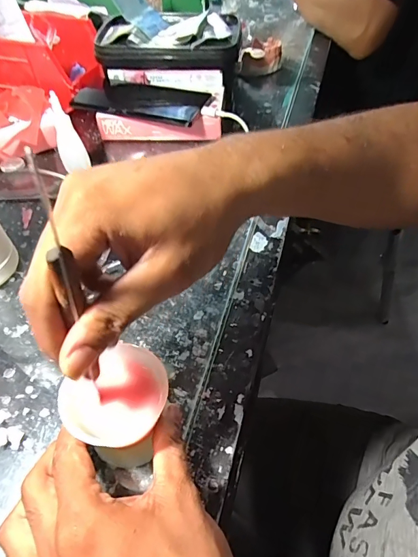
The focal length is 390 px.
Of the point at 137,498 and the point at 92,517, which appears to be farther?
the point at 137,498

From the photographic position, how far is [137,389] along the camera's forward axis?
234 mm

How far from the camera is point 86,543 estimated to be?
16.0cm

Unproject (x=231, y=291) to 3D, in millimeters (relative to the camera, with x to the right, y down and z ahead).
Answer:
(19, 12, 338)

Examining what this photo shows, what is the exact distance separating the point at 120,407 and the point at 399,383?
104.8 cm

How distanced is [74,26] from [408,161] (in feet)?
1.633

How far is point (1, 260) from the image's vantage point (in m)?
0.338

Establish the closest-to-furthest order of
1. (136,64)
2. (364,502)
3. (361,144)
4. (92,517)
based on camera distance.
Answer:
(92,517), (361,144), (364,502), (136,64)

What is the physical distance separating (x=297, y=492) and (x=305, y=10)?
82.0 centimetres

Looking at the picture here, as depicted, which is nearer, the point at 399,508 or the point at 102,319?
the point at 102,319

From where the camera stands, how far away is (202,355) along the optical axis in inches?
11.63

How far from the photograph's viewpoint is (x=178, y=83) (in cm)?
52.6

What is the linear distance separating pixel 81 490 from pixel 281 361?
101.5 cm

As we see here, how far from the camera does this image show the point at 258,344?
300 millimetres

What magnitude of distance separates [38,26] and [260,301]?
52.5 cm

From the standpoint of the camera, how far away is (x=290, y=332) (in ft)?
3.996

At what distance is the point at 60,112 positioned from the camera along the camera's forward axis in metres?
0.421

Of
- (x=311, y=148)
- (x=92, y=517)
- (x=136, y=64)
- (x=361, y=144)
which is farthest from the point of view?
(x=136, y=64)

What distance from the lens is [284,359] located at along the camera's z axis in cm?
114.5

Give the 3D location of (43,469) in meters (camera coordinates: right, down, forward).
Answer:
(-0.093, 0.107, 0.208)

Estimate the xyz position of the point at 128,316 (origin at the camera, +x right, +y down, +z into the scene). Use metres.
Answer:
(-0.038, 0.018, 0.180)

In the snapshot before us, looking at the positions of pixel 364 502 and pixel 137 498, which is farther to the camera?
pixel 364 502

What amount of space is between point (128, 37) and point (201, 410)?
1.551 feet
